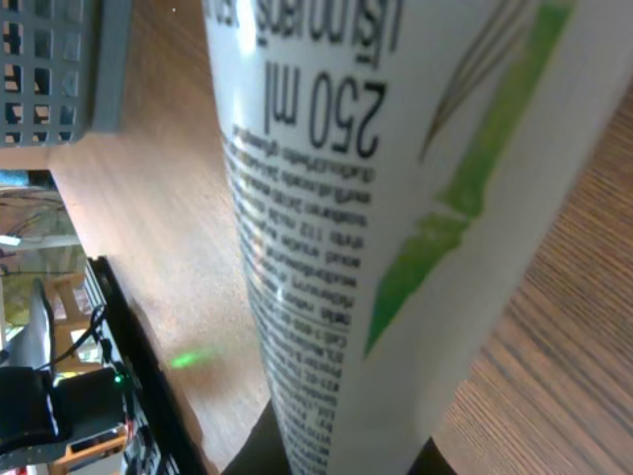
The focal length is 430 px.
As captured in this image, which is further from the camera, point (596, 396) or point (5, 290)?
point (5, 290)

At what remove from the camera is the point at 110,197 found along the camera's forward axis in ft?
1.79

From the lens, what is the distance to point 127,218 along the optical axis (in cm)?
50.5

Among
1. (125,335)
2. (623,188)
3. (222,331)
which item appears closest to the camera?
(623,188)

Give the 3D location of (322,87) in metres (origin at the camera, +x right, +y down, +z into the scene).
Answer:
(0.001, -0.014, 0.041)

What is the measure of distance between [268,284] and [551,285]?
0.438ft

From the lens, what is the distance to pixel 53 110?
1.440 feet

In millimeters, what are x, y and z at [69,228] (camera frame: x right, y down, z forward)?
(-1201, -42, 2131)

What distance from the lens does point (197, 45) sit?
0.34 meters

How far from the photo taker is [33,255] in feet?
6.54

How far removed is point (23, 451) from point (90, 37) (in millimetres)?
385

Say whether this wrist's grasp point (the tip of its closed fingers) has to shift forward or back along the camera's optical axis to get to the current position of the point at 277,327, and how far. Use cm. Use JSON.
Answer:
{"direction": "back", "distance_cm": 3.8}

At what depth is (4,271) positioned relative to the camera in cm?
186.2

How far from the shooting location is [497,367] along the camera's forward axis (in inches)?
6.72

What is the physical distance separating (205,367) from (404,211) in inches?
14.80

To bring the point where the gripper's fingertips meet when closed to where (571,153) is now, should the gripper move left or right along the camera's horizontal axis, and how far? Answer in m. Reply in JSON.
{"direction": "right", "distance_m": 0.023}

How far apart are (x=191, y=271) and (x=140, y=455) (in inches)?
8.41

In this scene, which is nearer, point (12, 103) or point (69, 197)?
point (12, 103)

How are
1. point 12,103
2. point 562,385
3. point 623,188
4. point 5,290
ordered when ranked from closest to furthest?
1. point 623,188
2. point 562,385
3. point 12,103
4. point 5,290

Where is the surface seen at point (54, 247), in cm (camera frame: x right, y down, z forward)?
(-122.2, 4.6, 205.0)

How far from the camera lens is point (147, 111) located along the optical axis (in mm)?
428

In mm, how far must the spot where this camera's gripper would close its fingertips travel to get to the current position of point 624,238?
108

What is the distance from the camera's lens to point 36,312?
5.599 ft

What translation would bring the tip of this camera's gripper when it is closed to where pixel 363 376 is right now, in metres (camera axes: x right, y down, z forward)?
(0.002, -0.017, -0.041)

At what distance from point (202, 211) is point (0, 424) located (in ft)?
0.83

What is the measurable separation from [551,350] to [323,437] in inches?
5.06

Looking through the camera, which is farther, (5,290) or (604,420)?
(5,290)
